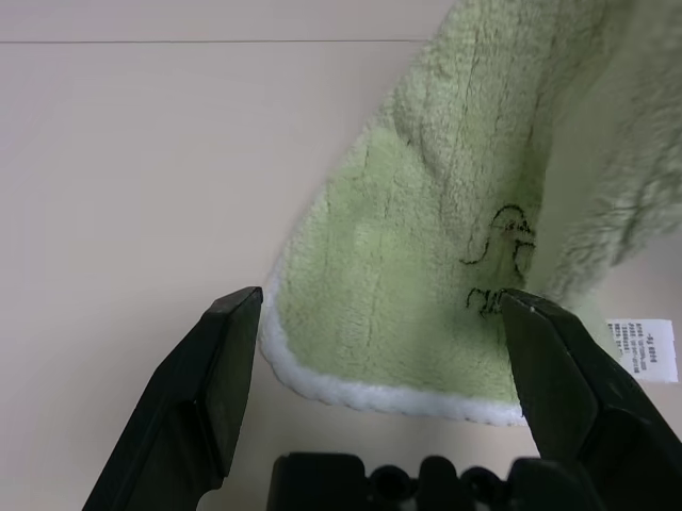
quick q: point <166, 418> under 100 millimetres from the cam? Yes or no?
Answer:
yes
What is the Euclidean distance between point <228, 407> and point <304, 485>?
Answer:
36 millimetres
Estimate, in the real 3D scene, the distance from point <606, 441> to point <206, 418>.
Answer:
69 millimetres
